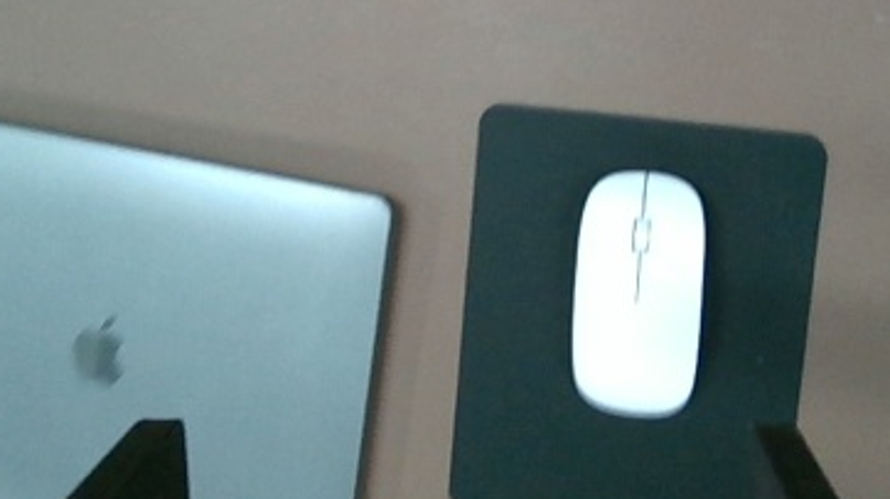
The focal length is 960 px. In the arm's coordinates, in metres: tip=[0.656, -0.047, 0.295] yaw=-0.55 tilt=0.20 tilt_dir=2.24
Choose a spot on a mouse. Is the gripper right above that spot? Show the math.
Mouse: at (642, 224)
Going straight down, the gripper lands at: (618, 237)
Offset right in the picture ≈ 0.012 m
Offset up in the picture ≈ 0.006 m
Picture right, in the arm's axes = (cos(yaw), sin(yaw)) = (cos(-0.55), sin(-0.55)) = (0.853, -0.523)
Picture up, in the arm's axes = (-sin(yaw), cos(yaw)) = (0.523, 0.853)
Move = offset right × picture right + offset up × picture up = 0.012 × (0.853, -0.523) + 0.006 × (0.523, 0.853) = (0.013, -0.001) m
Goal = tip + move = (0.656, -0.047) + (0.013, -0.001) = (0.669, -0.048) m
Distance to move = √(0.013² + (-0.001)²) = 0.013 m
Lined up (within 0.02 m)? 0.013 < 0.02, so yes
